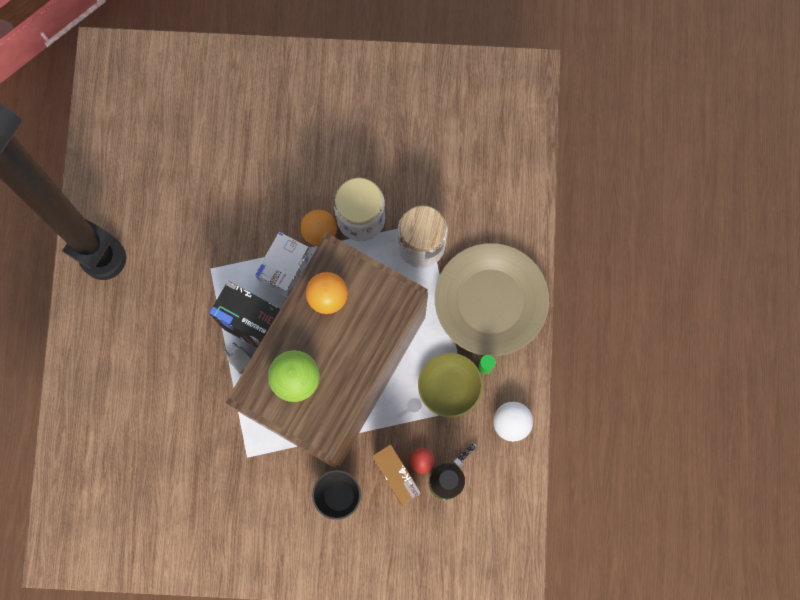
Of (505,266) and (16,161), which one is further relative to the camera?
(505,266)

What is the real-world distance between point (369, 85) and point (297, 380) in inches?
25.84

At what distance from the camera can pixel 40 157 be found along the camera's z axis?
298.7 centimetres

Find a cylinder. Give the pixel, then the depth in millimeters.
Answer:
[486, 364], 2071 millimeters

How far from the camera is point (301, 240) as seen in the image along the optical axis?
7.129ft

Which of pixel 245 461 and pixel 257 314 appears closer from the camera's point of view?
pixel 257 314

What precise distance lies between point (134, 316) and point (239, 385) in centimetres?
35.5

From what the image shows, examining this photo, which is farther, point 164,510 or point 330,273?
point 164,510

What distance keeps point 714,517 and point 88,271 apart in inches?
60.95

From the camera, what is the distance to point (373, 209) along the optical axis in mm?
2052

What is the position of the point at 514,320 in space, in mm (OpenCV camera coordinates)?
(200, 36, 2143)

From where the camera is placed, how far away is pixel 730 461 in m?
2.85

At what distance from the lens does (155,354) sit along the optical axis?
213.7cm

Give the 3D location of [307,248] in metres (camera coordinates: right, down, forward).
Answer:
(-0.157, -0.088, 2.089)

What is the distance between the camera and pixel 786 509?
2.83 metres

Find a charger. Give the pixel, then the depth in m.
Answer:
(238, 358), 2.111 m

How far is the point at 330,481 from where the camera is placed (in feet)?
6.82

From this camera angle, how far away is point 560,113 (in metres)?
3.00

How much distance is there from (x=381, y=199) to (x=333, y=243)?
168 millimetres
